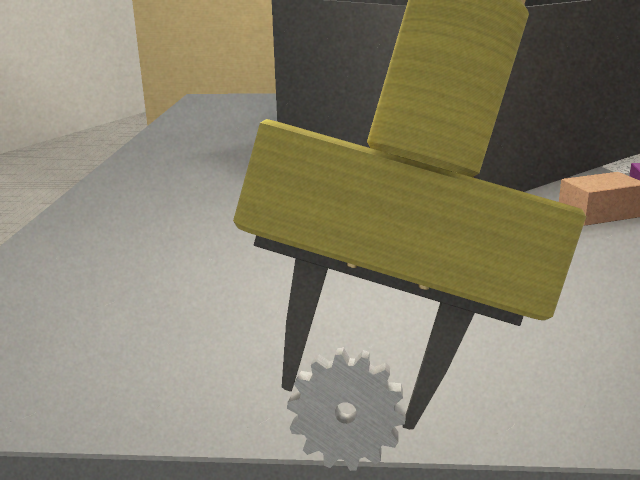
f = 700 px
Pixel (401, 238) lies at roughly 31.0 cm from the camera.
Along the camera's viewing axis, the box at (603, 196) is 75.1 cm out.
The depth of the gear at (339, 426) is 33.3 cm.
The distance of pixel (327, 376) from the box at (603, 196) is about 52.9 cm.
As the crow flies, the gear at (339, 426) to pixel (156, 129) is 96.6 cm.
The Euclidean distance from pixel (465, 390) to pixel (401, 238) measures 21.5 cm.
